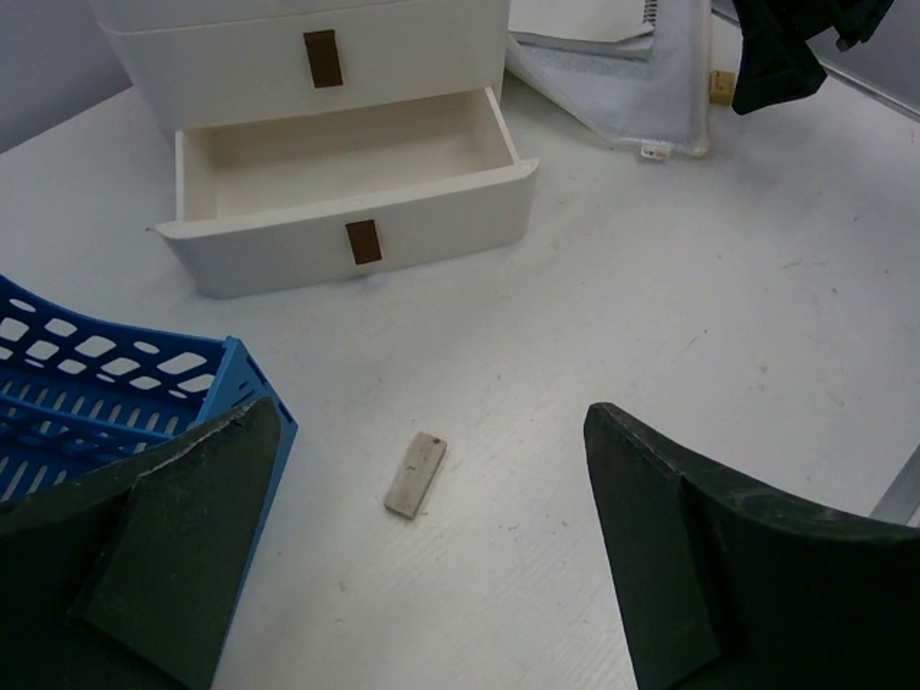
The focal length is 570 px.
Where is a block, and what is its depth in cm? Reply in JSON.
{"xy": [416, 475], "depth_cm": 36.5}
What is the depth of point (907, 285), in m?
0.442
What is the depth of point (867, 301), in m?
0.436
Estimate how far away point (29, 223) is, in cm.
47.0
